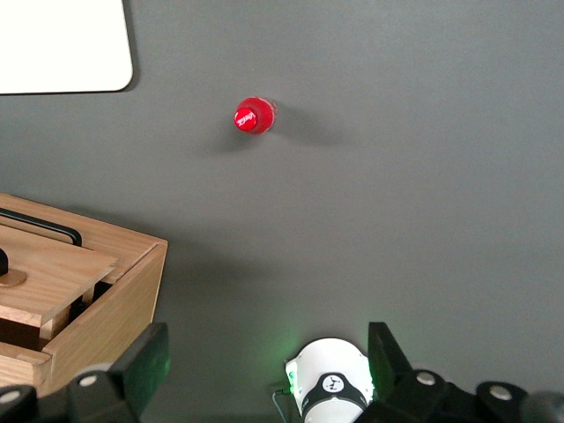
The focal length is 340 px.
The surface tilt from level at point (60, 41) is 1 deg.
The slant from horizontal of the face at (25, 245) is 86 deg.
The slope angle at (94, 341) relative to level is 86 deg.
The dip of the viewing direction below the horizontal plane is 73 deg.
